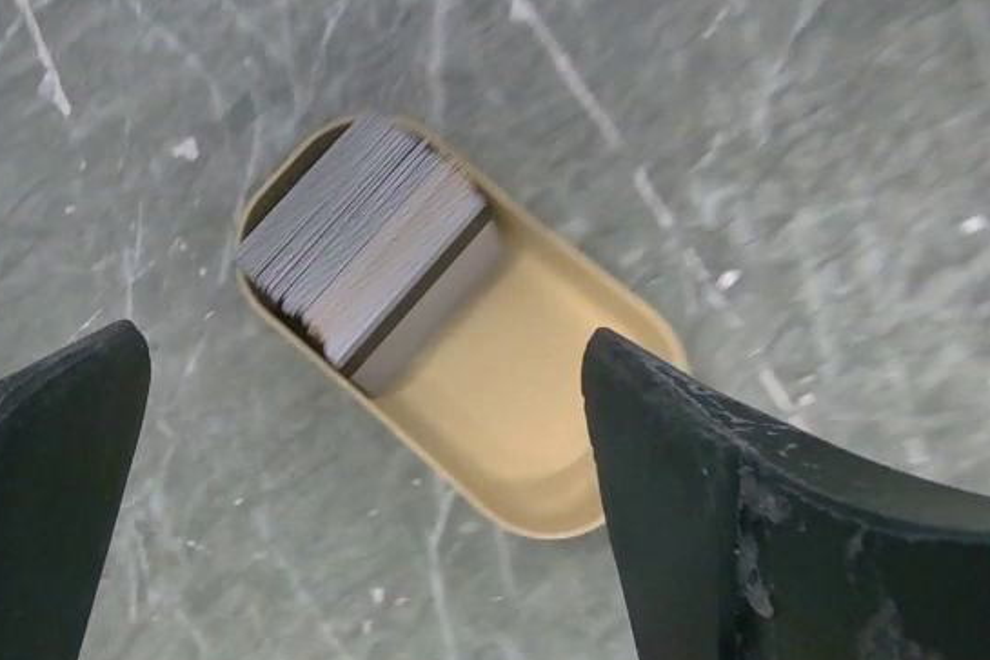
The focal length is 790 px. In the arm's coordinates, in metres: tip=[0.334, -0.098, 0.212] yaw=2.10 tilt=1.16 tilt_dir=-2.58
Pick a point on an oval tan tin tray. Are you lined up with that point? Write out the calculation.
Oval tan tin tray: pixel (484, 404)
Where the gripper would land if it went straight down: (417, 413)
Error right in the image: about 0.029 m
Error up in the image: about 0.004 m
Image right, in the arm's axes = (cos(yaw), sin(yaw)) = (cos(2.10), sin(2.10)) = (-0.505, 0.863)
Image up, in the arm's axes = (-sin(yaw), cos(yaw)) = (-0.863, -0.505)
Move = error right * image right + error up * image up = 0.029 * (-0.505, 0.863) + 0.004 * (-0.863, -0.505) = (-0.018, 0.023) m
New position = tip + move = (0.334, -0.098) + (-0.018, 0.023) = (0.316, -0.075) m
Distance to move = sqrt((-0.018)^2 + 0.023^2) = 0.029 m
Lined up (within 0.02 m)? 0.029 >= 0.02, so no
